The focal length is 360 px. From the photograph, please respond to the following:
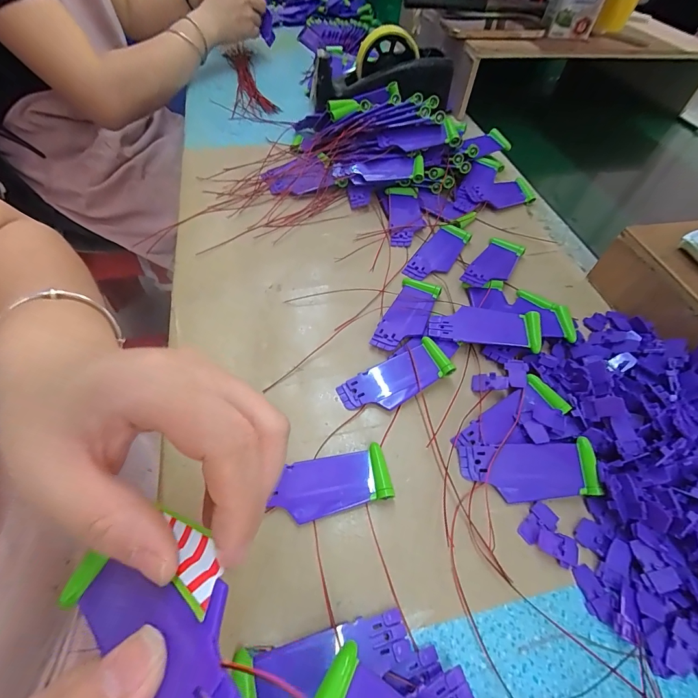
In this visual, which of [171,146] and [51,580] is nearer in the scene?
[51,580]

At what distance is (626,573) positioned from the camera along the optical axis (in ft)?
0.713

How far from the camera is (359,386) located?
0.283 m

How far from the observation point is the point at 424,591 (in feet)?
0.702

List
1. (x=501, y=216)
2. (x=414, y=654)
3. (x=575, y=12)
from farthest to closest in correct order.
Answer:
(x=575, y=12) → (x=501, y=216) → (x=414, y=654)

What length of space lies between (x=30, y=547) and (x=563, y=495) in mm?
328

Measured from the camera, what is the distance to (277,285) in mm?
349

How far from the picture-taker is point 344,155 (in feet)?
1.415

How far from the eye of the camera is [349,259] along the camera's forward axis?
36.7cm

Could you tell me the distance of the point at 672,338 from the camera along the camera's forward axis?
302mm

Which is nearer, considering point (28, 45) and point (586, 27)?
point (28, 45)

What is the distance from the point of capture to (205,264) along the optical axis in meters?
0.362

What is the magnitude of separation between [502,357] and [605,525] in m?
0.132

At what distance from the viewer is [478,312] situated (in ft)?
1.040

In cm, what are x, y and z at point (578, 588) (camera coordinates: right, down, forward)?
(13.6, 14.2, 21.5)

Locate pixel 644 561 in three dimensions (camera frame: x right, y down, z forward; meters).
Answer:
(0.175, 0.126, 0.215)

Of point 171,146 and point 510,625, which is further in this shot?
point 171,146

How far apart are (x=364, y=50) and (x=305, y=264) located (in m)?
0.343

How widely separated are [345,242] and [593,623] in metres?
0.349

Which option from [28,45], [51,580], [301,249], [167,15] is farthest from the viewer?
[167,15]

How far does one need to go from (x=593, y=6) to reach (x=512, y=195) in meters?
0.365

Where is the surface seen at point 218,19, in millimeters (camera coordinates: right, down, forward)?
(-211, -535, 591)

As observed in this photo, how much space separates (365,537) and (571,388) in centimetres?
19.2
